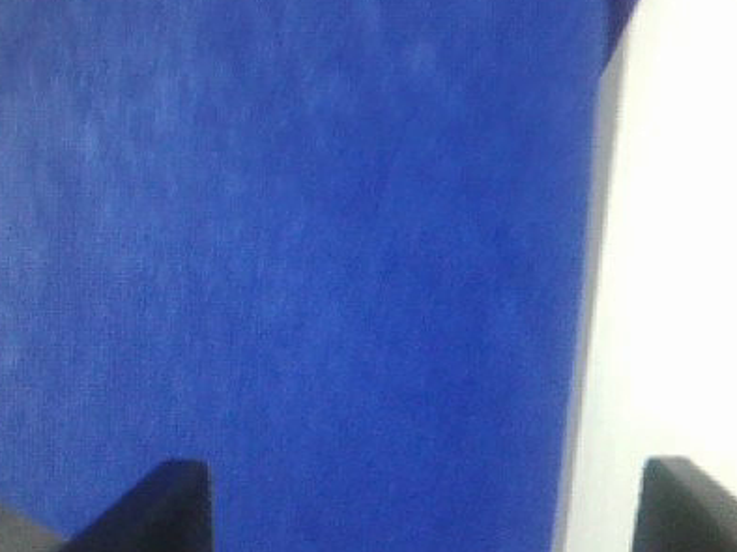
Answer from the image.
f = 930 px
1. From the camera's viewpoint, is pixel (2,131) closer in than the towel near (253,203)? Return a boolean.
False
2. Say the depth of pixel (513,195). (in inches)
That's 11.4in.
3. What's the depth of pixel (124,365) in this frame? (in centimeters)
Its depth is about 39.6cm.
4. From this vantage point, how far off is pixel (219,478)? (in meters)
0.384m from the camera.
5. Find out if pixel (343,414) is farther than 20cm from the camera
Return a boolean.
True
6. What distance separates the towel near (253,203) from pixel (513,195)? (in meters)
0.101m
